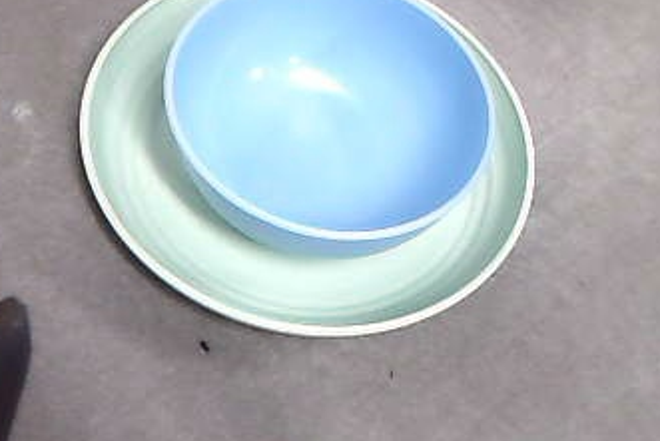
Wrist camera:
To avoid a collision with the plate at (254, 284), should the gripper sidestep left or right?
A: left
B: right
Answer: B
Seen in this image, does the gripper lie right or left of the blue bowl at (328, 104)?
A: right
B: left
Answer: A
Image-space vertical direction of the plate at (254, 284) relative to the blue bowl at (328, 104): up or down?
A: down
B: up
Answer: A
